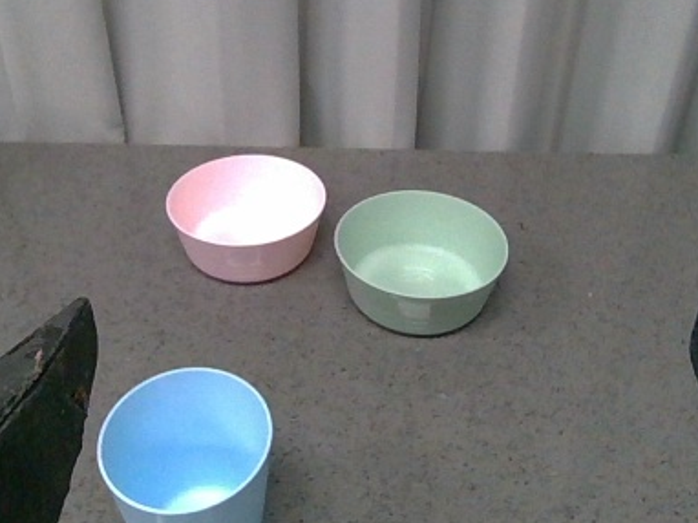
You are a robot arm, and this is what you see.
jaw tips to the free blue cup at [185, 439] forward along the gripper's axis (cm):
17.2
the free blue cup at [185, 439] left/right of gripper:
left
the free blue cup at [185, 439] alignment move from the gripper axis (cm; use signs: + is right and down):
-7.7, 24.2
